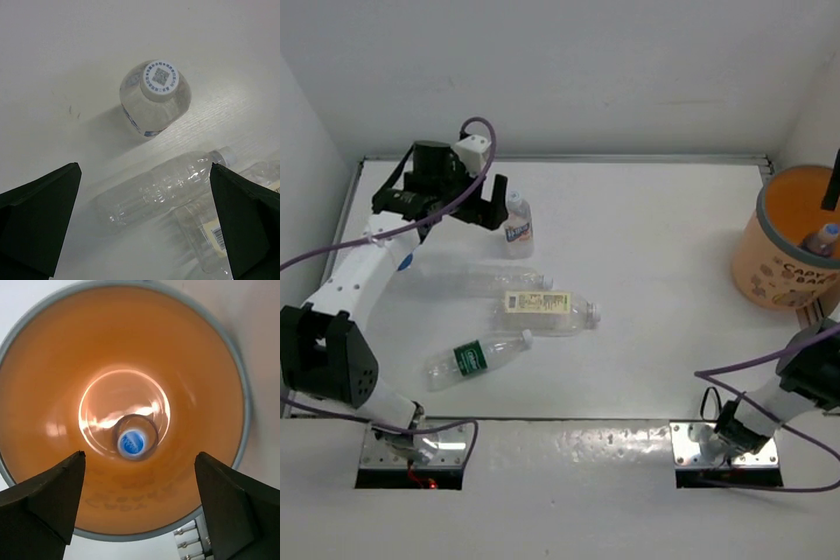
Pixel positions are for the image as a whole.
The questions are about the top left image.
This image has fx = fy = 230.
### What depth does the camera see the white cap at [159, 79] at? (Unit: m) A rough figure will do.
Somewhere near 0.18 metres.

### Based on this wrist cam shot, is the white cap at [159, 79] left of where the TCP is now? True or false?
false

